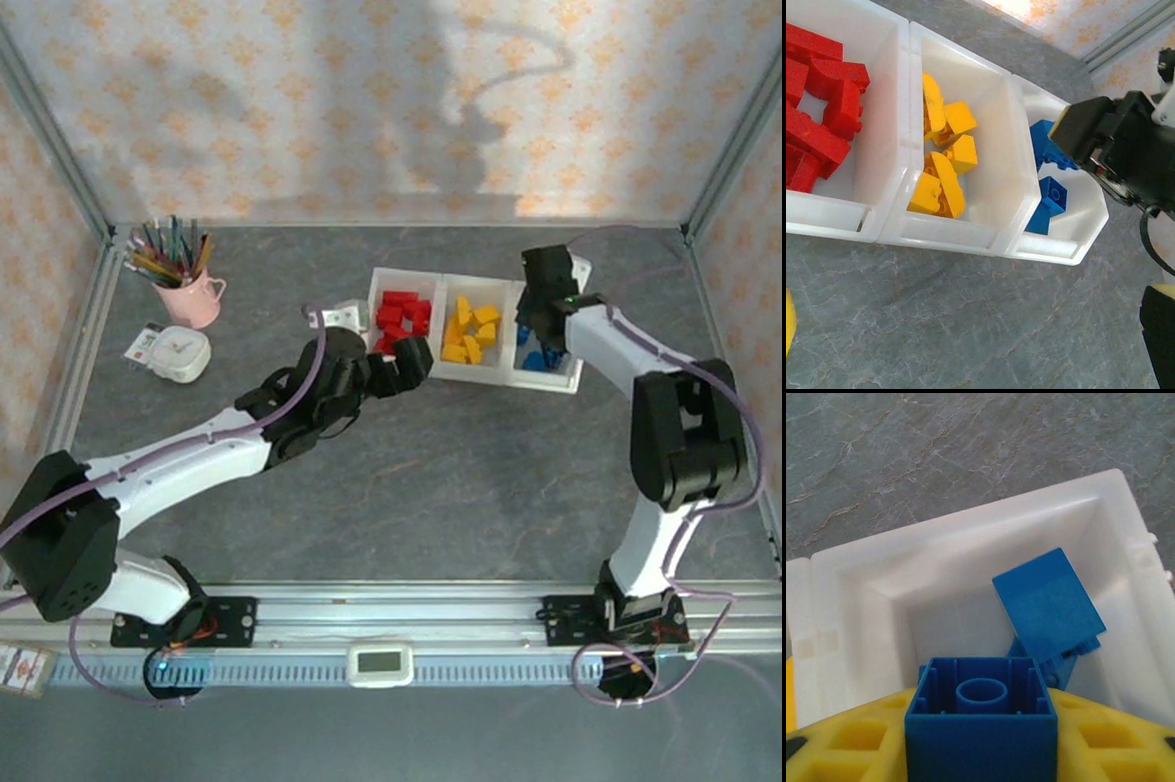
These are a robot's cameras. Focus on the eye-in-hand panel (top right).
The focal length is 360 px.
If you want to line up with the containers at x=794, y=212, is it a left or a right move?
left
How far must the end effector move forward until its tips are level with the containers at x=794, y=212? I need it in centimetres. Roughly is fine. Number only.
12
